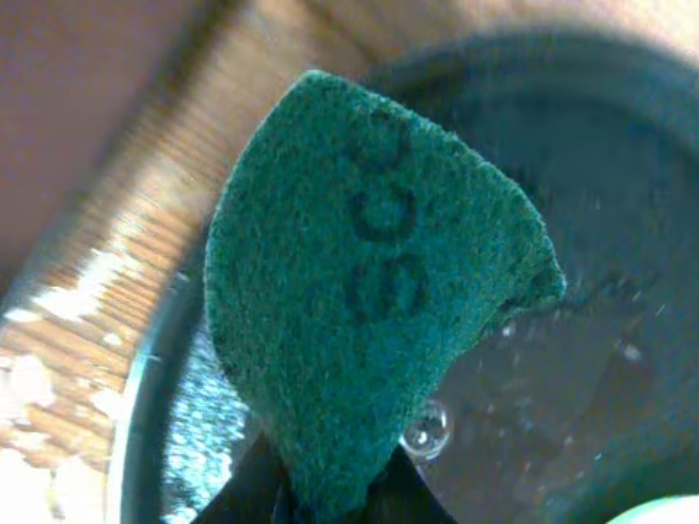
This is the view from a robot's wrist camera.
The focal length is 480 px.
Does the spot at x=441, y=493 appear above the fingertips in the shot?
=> No.
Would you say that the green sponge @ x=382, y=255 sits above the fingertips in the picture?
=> Yes.
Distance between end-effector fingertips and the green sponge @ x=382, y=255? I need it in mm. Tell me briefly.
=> Close to 44 mm.
